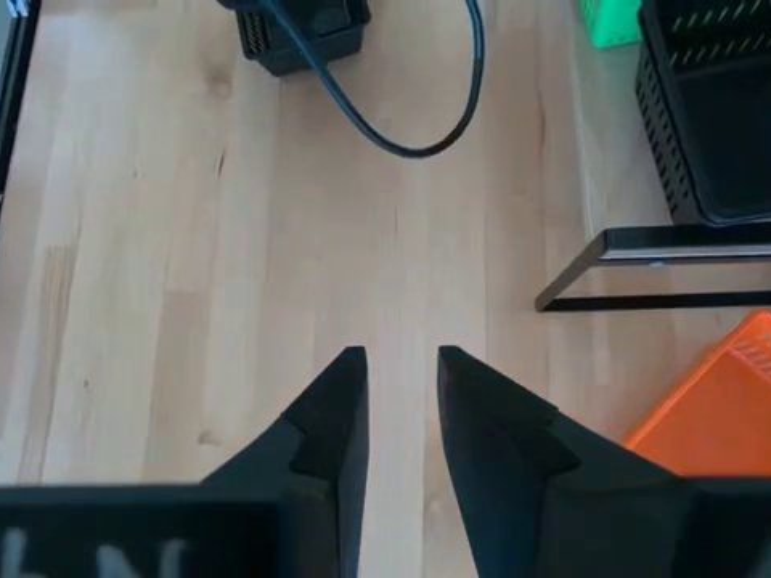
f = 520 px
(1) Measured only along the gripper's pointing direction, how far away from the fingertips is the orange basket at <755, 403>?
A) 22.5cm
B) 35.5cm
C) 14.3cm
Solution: A
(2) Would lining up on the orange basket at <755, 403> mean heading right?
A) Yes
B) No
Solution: A
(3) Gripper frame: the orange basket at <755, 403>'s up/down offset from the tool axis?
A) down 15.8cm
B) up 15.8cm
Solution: A
